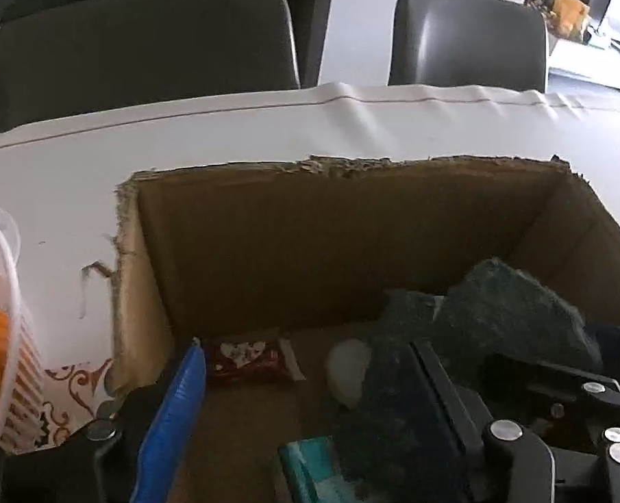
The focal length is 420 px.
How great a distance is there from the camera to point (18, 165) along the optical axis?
352mm

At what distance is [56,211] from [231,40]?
26.7cm

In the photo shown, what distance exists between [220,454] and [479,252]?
200 mm

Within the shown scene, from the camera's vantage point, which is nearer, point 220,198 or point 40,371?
point 220,198

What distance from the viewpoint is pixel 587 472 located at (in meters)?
0.062

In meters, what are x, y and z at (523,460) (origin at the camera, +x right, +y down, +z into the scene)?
(0.039, 0.039, 0.064)

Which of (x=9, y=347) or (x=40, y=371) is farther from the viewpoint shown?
(x=40, y=371)

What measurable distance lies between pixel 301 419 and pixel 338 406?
2.5 centimetres

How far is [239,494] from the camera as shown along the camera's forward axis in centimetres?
21.0

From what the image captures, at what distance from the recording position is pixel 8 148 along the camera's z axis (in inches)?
14.37

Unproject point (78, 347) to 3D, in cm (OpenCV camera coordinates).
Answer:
(-16.1, 6.8, 25.7)

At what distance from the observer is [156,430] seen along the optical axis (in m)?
0.079

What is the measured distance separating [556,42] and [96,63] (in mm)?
2562

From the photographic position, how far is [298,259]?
212 mm

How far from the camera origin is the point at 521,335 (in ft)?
0.554

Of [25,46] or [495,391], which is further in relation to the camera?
[25,46]

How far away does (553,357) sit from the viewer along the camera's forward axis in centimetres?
15.7

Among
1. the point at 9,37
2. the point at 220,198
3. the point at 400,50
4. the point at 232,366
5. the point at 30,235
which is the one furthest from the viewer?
the point at 400,50

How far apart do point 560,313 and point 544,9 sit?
280.6 centimetres

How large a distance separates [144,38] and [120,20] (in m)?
0.036

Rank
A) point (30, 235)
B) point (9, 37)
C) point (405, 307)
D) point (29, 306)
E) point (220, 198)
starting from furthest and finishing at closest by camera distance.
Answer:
point (9, 37) → point (30, 235) → point (29, 306) → point (405, 307) → point (220, 198)

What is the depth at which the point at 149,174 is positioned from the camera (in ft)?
0.503

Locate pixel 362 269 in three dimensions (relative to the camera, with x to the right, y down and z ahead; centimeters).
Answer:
(2.9, 1.0, 23.4)
